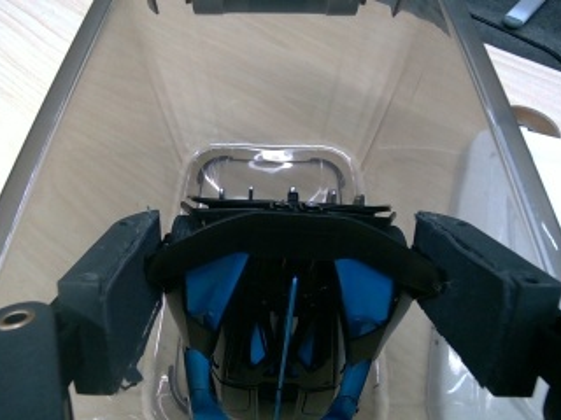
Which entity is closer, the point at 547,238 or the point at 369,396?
the point at 547,238

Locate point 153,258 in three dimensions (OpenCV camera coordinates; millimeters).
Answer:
(-27, 10, 80)

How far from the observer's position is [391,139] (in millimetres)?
287

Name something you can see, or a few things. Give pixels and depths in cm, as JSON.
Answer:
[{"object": "container", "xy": [58, 139], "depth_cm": 13.2}]

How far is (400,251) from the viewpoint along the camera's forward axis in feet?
0.26

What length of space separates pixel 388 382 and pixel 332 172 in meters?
0.14

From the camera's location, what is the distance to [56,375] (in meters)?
0.05

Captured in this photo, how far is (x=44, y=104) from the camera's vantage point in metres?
0.13

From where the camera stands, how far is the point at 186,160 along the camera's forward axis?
0.28m

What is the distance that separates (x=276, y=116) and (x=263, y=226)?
229 mm

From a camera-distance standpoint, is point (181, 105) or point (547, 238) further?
point (181, 105)

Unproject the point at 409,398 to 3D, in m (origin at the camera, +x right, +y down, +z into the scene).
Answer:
(0.068, 0.100, 0.207)

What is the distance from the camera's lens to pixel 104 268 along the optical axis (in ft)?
0.22

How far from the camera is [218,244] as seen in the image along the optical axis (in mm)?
77

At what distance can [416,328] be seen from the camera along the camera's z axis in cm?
22.6

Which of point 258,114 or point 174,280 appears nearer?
point 174,280

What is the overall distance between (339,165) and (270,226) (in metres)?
0.22

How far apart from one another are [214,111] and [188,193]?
0.207 feet
